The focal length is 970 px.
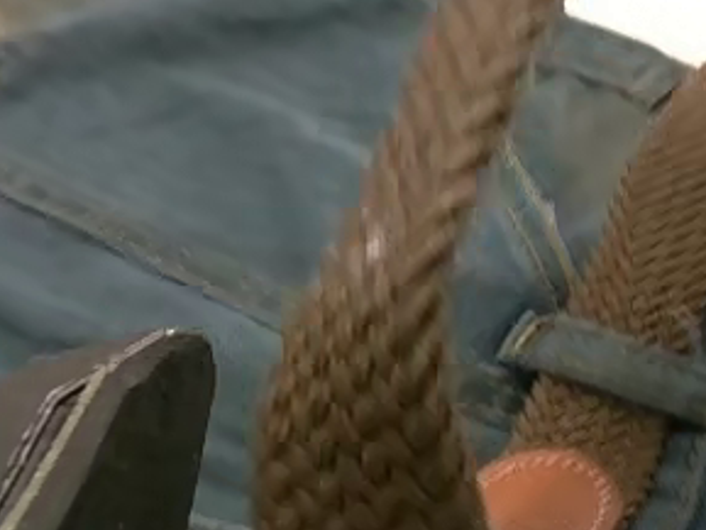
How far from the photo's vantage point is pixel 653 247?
223 millimetres

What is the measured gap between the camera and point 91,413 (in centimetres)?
7.6

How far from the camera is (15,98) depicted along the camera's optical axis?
325 mm

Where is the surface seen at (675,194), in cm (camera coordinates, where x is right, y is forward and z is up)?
(7.7, 22.7, 1.7)

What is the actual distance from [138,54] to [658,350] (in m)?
0.211

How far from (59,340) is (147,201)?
5.9 centimetres

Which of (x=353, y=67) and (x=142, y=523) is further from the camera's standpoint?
(x=353, y=67)

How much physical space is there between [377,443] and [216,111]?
247 millimetres

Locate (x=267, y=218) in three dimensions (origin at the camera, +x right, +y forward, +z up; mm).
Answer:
(-24, 279, 13)

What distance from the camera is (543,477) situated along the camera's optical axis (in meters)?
0.195

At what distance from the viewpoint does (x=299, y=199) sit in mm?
284

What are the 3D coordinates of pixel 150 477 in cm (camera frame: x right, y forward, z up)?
(-1.7, 8.4, -1.8)

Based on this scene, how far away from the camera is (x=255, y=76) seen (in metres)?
0.331

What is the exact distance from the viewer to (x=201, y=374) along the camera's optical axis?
0.101 m

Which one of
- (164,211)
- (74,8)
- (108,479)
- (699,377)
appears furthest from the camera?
(74,8)

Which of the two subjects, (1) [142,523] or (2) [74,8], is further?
(2) [74,8]

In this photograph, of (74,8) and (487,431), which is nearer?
(487,431)

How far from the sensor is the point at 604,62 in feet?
1.062

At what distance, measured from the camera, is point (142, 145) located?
1.008ft

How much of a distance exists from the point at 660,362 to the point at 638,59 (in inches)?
5.86

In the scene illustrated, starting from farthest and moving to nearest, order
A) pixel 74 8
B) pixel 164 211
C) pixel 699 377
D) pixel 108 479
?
pixel 74 8 > pixel 164 211 > pixel 699 377 > pixel 108 479

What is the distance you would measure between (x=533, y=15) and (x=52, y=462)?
2.66 inches

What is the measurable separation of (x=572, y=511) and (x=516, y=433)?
0.091 feet
